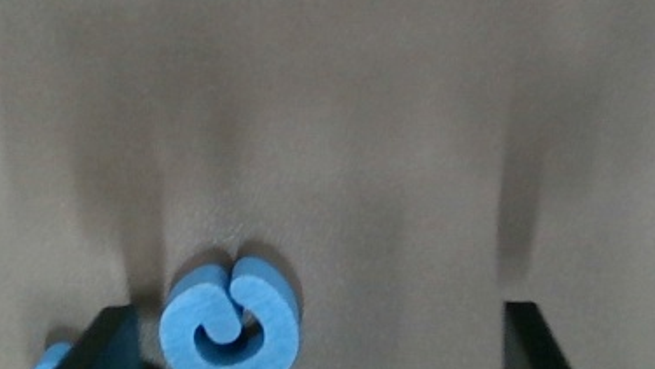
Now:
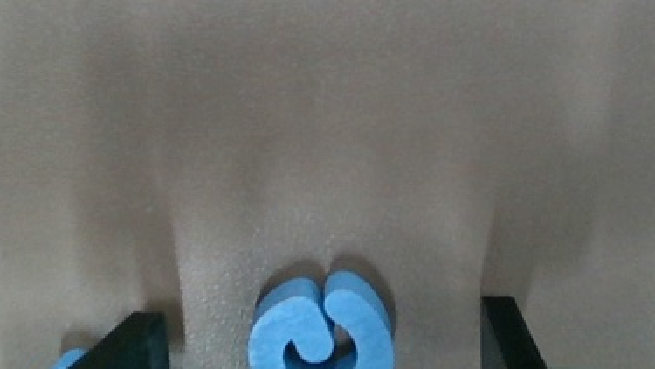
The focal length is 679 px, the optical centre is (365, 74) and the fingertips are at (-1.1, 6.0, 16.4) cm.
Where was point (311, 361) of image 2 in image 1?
[220, 342]
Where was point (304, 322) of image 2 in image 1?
[211, 307]
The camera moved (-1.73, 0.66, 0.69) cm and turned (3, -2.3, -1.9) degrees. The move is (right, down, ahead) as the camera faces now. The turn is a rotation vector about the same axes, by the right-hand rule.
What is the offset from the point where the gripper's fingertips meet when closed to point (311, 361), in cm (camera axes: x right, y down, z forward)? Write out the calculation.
In image 1: (220, 342)
Lens distortion: small
Corrected for the turn = (220, 342) rotated by (-3, 2.3, 1.9) degrees = (236, 377)
Shift in x = 236 - 311 = -75 px
Pixels from centre = 236 - 365 = -129 px
Depth = (focal length × move right - pixels from centre × move ahead) / shift = (679 × (-1.73) - (-129) × 0.69) / (-75) = (-1174.67 - (-89.01)) / (-75) = -1085.66 / (-75) = 14.5 cm
Right of the camera = (x - centre x) × depth / focal length = (311 - 365) × 14.5 / 679 = -1.2 cm
Down from the camera = (y - centre y) × depth / focal length = (361 - 74) × 14.5 / 679 = 6.1 cm
From the fingertips = (right, down, depth) - fingertips = (-1.2, 6.1, 14.5) - (-1.1, 6.0, 16.4) = (-0.1, 0.1, -1.9) cm
Would closing now pinch that exact spot? yes
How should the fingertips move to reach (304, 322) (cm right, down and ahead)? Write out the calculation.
In image 1: (211, 307)
Lens distortion: small
Corrected for the turn = (211, 307) rotated by (-3, 2.3, 1.9) degrees = (228, 340)
Shift in x = 228 - 304 = -76 px
Pixels from centre = 228 - 365 = -137 px
Depth = (focal length × move right - pixels from centre × move ahead) / shift = (679 × (-1.73) - (-137) × 0.69) / (-76) = (-1174.67 - (-94.53)) / (-76) = -1080.14 / (-76) = 14.2 cm
Right of the camera = (x - centre x) × depth / focal length = (304 - 365) × 14.2 / 679 = -1.3 cm
Down from the camera = (y - centre y) × depth / focal length = (322 - 74) × 14.2 / 679 = 5.2 cm
From the fingertips = (right, down, depth) - fingertips = (-1.3, 5.2, 14.2) - (-1.1, 6.0, 16.4) = (-0.2, -0.8, -2.2) cm
Would closing now pinch that exact spot? maybe
